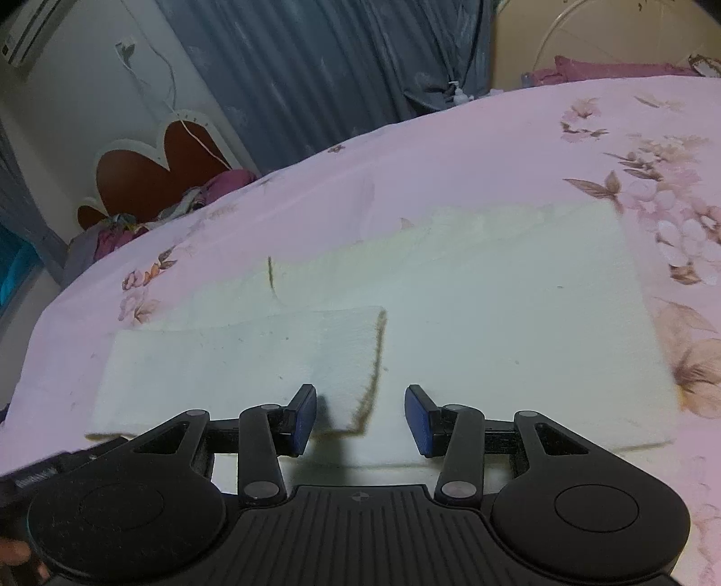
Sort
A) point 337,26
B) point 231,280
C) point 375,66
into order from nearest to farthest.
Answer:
1. point 231,280
2. point 337,26
3. point 375,66

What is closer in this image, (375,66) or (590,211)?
(590,211)

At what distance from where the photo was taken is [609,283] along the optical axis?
0.15 meters

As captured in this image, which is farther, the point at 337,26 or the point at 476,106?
the point at 337,26

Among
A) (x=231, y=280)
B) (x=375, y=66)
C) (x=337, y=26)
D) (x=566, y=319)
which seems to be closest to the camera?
(x=566, y=319)

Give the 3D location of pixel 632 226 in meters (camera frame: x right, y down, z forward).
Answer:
(0.185, -0.058, 0.166)

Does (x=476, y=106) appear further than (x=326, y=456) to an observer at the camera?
Yes

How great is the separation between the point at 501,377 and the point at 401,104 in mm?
1379

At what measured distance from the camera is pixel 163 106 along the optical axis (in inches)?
48.56

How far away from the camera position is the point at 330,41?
1010mm

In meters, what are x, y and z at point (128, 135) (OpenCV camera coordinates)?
(-1.272, -0.967, 1.313)

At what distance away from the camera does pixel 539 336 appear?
15.4cm

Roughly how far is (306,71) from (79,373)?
4.407ft

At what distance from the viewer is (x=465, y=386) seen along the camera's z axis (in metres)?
0.15

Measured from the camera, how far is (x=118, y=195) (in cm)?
155.2

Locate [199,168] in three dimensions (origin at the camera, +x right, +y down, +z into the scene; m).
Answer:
(-0.829, -0.736, 1.466)

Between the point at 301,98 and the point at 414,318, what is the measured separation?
4.582 ft

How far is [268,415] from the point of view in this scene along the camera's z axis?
0.306 ft

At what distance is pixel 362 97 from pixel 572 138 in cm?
121.4

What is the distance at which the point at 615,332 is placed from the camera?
13.5cm

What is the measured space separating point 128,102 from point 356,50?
3.982 feet

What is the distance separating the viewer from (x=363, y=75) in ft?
3.66

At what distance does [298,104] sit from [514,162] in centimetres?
130.4
